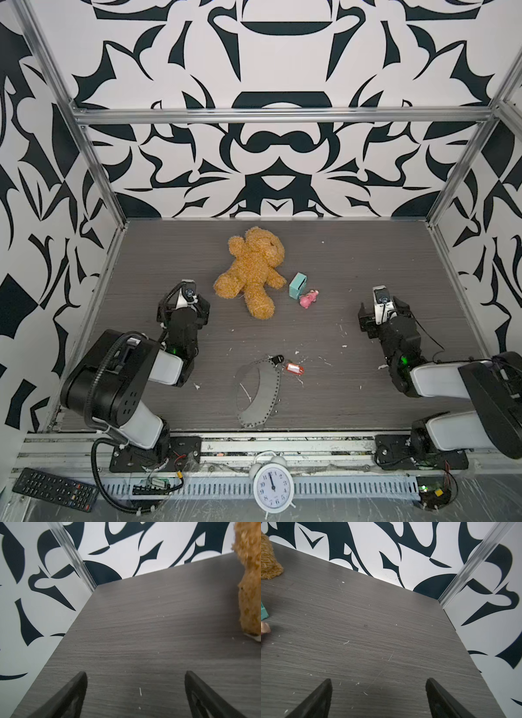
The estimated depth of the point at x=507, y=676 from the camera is 307 mm.
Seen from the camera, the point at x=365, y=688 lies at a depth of 166 mm.
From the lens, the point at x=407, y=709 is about 172 mm away.
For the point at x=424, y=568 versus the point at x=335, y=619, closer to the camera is the point at x=335, y=619.
